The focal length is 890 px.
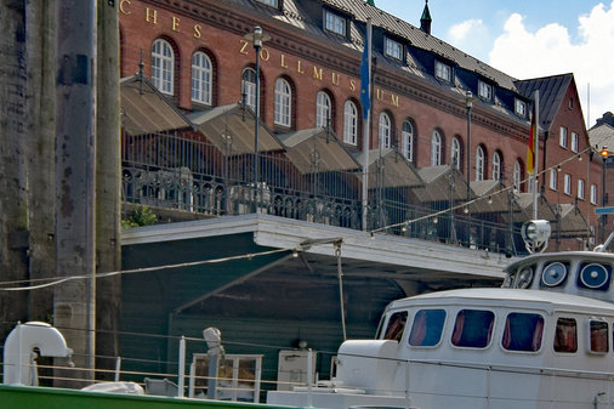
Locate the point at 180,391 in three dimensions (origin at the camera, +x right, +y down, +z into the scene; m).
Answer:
(-1.04, 1.54, 7.18)

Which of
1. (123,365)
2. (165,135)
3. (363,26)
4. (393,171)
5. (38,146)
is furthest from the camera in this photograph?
(363,26)

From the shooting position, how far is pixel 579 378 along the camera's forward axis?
381 inches

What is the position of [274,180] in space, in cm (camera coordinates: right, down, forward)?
(-85, -61, 2354)

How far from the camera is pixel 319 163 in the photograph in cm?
2227

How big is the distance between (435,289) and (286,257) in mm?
9025

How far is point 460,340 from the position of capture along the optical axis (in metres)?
9.74

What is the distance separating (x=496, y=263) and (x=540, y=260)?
7.15 m

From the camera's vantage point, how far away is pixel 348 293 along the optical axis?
19.4 meters

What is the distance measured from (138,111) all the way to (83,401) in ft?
40.3

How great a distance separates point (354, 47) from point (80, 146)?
29730 mm

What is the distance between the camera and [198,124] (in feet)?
65.7

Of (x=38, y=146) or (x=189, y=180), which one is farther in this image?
(x=189, y=180)

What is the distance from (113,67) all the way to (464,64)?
4008cm

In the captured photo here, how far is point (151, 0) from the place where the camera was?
29.9 m

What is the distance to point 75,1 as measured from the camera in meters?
9.48

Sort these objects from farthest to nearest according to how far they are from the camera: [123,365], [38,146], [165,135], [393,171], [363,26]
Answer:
1. [363,26]
2. [393,171]
3. [165,135]
4. [123,365]
5. [38,146]

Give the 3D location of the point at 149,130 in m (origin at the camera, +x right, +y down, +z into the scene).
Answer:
(-3.07, -1.42, 17.54)

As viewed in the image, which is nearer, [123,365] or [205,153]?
[123,365]

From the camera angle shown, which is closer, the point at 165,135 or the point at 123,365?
the point at 123,365

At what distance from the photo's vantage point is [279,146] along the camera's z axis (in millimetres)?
22157

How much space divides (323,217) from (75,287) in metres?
12.0

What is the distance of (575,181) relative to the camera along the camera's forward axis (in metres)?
53.3
